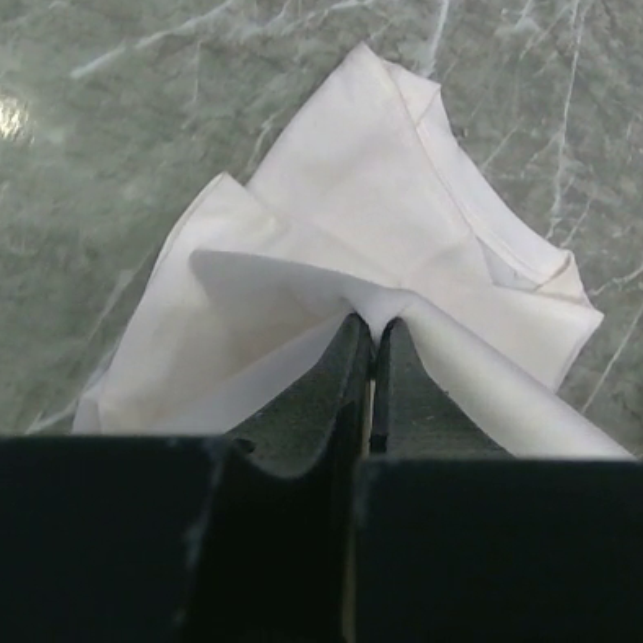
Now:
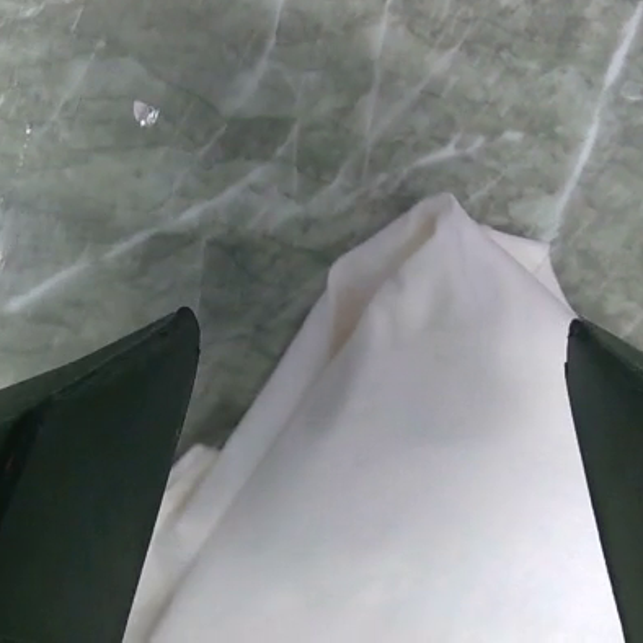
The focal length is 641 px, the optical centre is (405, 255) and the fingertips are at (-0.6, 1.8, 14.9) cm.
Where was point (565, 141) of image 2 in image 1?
[428, 4]
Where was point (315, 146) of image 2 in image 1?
out of view
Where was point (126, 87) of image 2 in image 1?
out of view
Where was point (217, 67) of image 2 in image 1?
out of view
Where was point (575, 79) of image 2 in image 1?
out of view
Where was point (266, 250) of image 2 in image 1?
[240, 55]
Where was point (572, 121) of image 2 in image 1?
out of view
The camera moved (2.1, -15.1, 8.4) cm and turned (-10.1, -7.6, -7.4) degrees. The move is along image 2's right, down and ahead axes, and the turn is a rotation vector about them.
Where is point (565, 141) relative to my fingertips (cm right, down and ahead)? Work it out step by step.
Match in image 1: (428, 4)
Lens distortion: small
With the camera's turn undone = (428, 4) rotated by (10.1, 7.6, 7.4) degrees = (564, -132)
Disparity in y = -132 - 141 = -273 px
Pixels from centre = -132 - 255 = -387 px
Depth = (focal length * move down - pixels from centre * move ahead) / disparity = (641 * (-15.1) - (-387) * 8.4) / (-273) = (-9679.1 - (-3250.8)) / (-273) = -6428.3 / (-273) = 23.5 cm
Right of the camera = (x - centre x) * depth / focal length = (565 - 405) * 23.5 / 641 = 5.9 cm
Down from the camera = (y - centre y) * depth / focal length = (141 - 255) * 23.5 / 641 = -4.2 cm
Offset = (right, down, depth) - fingertips = (5.9, -4.2, 23.5) - (-0.6, 1.8, 14.9) = (6.5, -6.0, 8.6) cm
Between the fingers? no
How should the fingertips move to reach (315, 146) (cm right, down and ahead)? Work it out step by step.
Match in image 1: out of view, so can't triangulate
Depth by eye: about 19.7 cm
Right of the camera = (x - centre x) * depth / focal length = (315 - 405) * 19.7 / 641 = -2.8 cm
Down from the camera = (y - centre y) * depth / focal length = (146 - 255) * 19.7 / 641 = -3.3 cm
Offset = (right, down, depth) - fingertips = (-2.8, -3.3, 19.7) - (-0.6, 1.8, 14.9) = (-2.2, -5.1, 4.8) cm
Between the fingers? no
